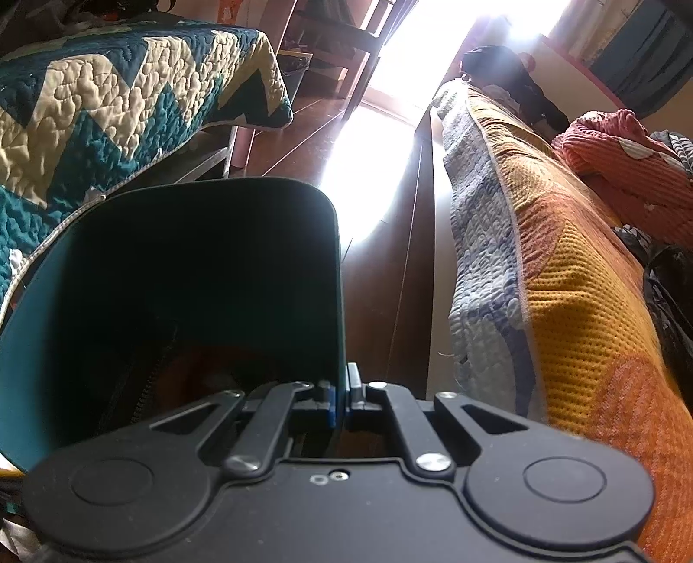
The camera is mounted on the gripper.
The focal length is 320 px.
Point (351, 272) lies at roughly 66.5cm from the camera.
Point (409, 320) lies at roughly 61.5cm from the camera.
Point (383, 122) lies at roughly 141.8cm from the camera.
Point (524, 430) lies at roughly 6.3cm from the camera.
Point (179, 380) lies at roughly 24.5cm from the camera.
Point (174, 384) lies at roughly 24.1cm from the camera.
